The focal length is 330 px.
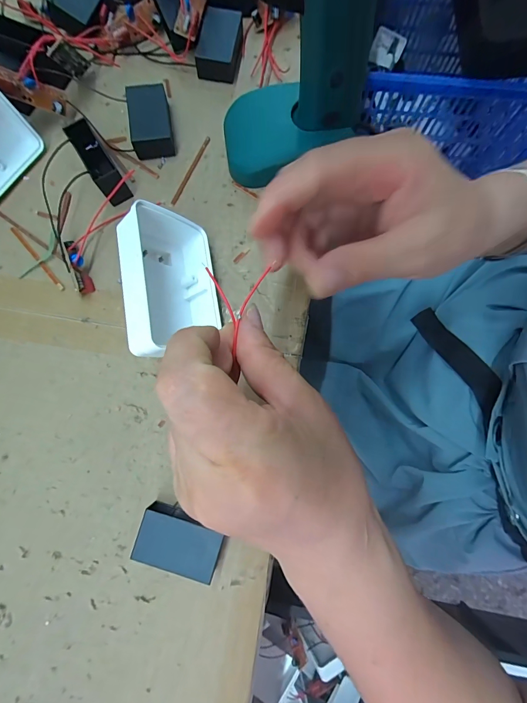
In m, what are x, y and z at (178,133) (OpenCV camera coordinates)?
(-0.066, -0.170, 0.254)

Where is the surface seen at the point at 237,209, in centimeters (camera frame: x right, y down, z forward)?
(-1.9, -10.6, 24.3)

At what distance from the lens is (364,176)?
13.8 centimetres

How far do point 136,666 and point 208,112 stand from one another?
379mm

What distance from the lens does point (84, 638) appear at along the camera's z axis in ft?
0.629

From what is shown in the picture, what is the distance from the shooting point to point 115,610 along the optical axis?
19.4 cm

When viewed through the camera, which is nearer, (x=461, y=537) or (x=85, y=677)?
(x=85, y=677)

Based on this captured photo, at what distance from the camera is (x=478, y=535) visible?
0.926ft

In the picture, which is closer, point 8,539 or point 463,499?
point 8,539

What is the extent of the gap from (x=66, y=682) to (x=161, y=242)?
271 mm

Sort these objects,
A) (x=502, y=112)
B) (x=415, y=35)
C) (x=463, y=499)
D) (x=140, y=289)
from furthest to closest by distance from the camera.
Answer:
(x=415, y=35) > (x=502, y=112) > (x=463, y=499) > (x=140, y=289)

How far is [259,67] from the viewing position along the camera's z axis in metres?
0.264

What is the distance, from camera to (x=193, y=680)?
18.6 cm

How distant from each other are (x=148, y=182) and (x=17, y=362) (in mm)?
159

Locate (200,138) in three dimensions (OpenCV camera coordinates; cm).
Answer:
(-4.9, -16.5, 25.2)

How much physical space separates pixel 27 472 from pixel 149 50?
331mm

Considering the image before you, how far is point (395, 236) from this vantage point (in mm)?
149

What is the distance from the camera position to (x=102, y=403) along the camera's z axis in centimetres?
21.6

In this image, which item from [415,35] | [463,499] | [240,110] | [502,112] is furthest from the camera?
[415,35]

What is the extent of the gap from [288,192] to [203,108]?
0.184 meters

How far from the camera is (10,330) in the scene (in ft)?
0.735

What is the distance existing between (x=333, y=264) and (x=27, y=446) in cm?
22.1
